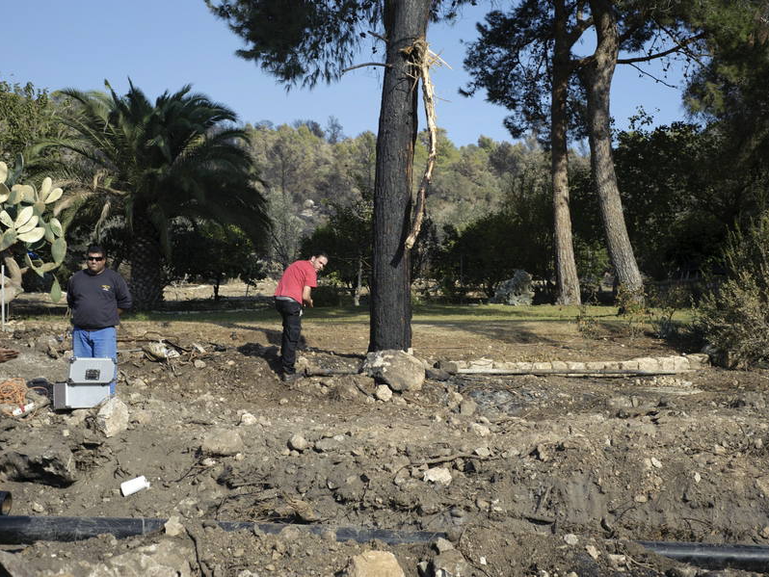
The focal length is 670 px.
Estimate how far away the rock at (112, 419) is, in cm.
518.8
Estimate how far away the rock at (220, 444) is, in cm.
493.0
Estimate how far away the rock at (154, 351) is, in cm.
690.6
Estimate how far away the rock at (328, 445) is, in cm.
498.4
